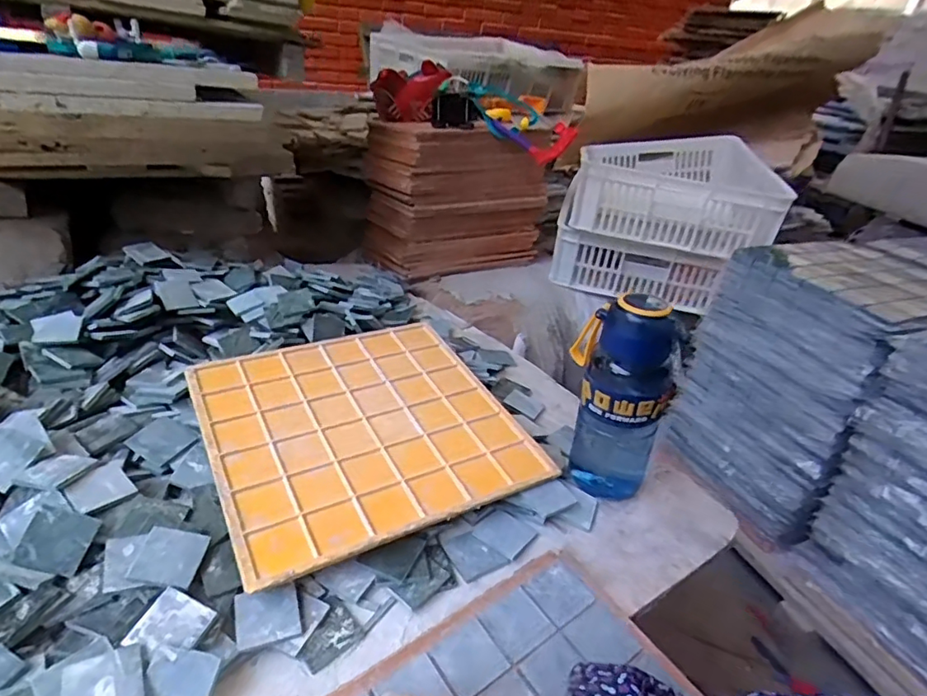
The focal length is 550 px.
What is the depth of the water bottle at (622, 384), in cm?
61.1
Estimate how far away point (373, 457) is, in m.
0.63
